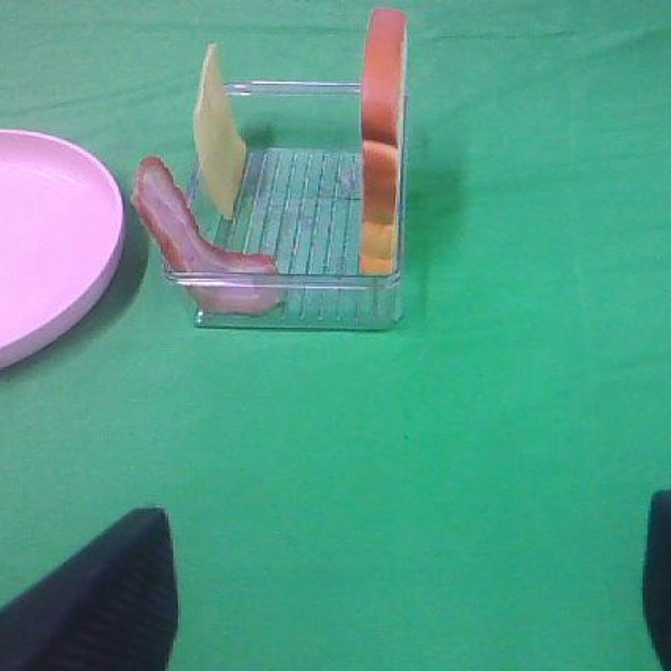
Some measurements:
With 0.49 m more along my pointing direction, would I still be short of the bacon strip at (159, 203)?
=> no
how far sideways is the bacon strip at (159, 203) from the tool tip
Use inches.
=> 4.9 in left
